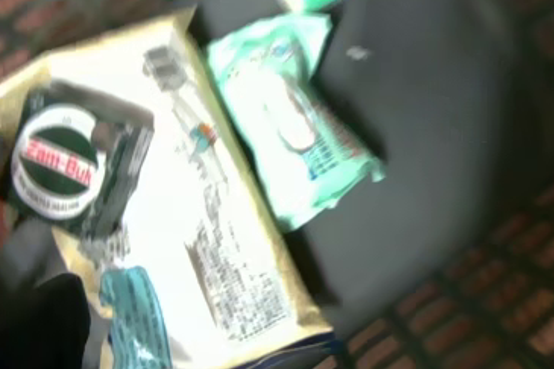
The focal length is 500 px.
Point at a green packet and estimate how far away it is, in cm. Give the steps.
Pixel: (313, 160)
Edges: (260, 22), (335, 203)
Apparent size = √((335 - 260)² + (203 - 22)²) = 196 px
Real size ≈ 11.4 cm
Distance = focal length · real size / apparent size = 500 · 11.4 / 196 = 29.1 cm
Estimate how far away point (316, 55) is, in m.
0.294
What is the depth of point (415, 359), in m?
0.251
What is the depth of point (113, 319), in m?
0.254
